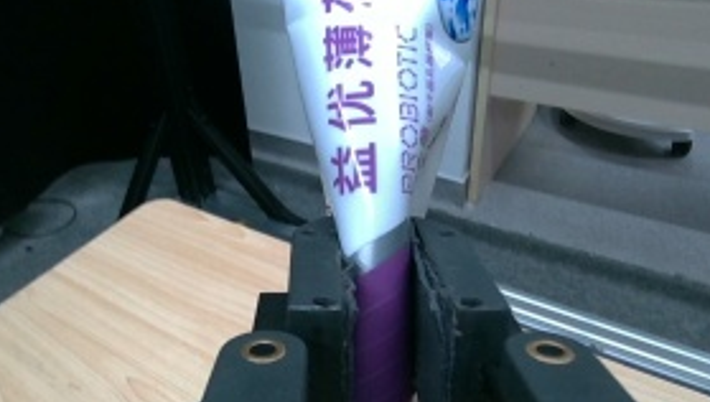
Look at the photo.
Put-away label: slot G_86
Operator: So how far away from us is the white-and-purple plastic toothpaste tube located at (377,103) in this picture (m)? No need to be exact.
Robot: Roughly 0.1 metres.
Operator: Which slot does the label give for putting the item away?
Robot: G_86
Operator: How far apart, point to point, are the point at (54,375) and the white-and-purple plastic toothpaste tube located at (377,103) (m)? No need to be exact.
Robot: Roughly 0.4 metres.
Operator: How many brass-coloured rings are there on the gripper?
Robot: Two
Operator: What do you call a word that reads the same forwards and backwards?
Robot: A palindrome
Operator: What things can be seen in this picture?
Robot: A toothpaste tube, black gripper jaws, a wooden tabletop, a black tripod-like stand, a chair base and a grey floor
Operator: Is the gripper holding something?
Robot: Yes, it is.
